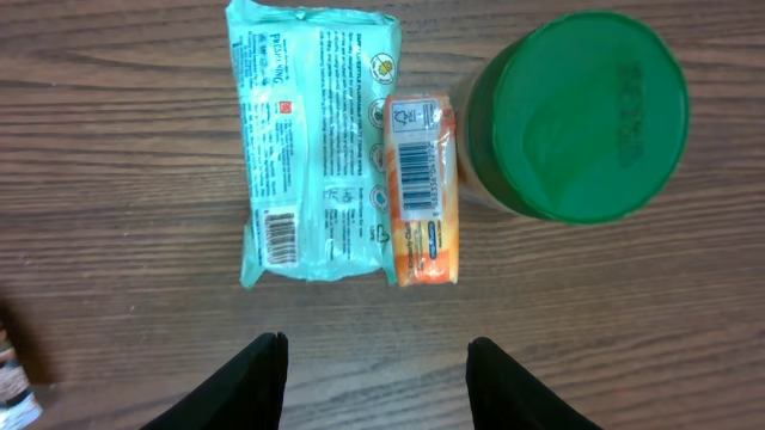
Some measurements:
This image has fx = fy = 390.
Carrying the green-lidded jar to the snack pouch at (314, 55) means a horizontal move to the left in the frame.
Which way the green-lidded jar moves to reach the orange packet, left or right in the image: left.
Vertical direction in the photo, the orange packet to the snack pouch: up.
